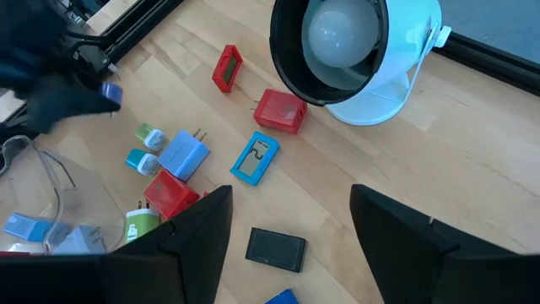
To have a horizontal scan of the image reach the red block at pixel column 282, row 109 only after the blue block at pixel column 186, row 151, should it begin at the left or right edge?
left
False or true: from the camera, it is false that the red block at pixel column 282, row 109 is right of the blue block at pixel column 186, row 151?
false
